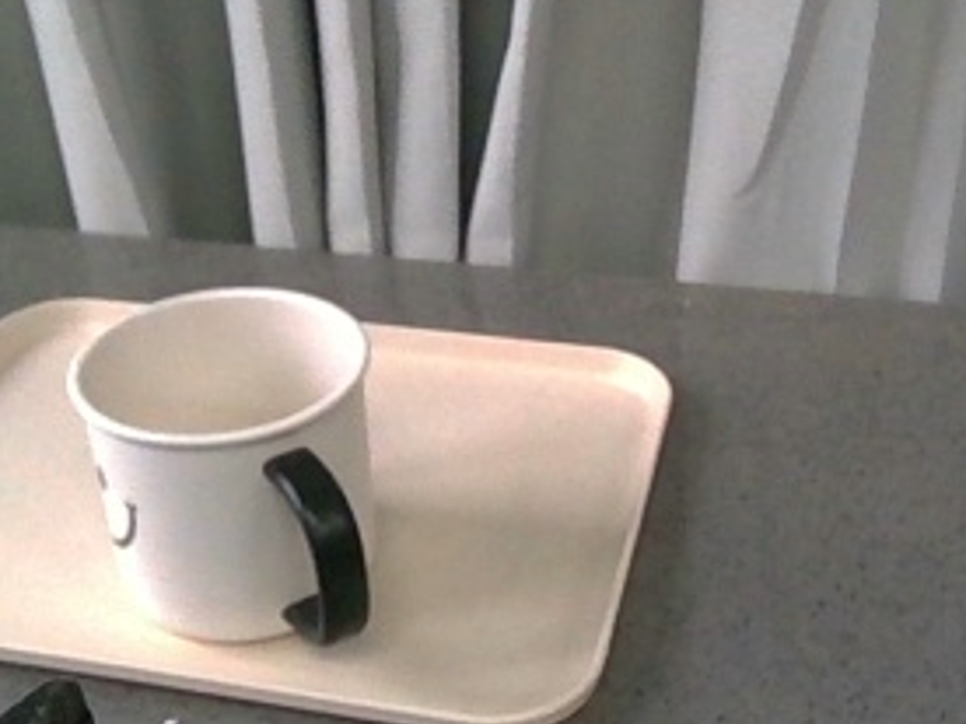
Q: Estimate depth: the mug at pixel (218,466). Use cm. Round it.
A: 41
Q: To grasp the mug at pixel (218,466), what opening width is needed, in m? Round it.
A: 0.08
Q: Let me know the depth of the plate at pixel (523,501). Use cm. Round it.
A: 53
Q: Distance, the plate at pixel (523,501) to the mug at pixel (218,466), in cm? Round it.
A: 15
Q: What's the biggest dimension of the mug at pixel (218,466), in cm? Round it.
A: 12
